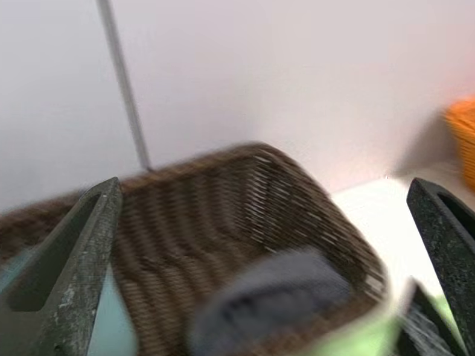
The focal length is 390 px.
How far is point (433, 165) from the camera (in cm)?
50.2
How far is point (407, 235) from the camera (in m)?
0.413
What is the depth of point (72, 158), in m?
0.319
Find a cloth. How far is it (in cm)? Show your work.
Position in the image: (291, 285)
Endpoints: (189, 339), (330, 266)
Apparent size = sqrt((330 - 189)^2 + (339 - 266)^2) = 159 px
True size: about 11.4 cm
Depth = focal length * true size / apparent size = 390 * 11.4 / 159 = 28.0 cm
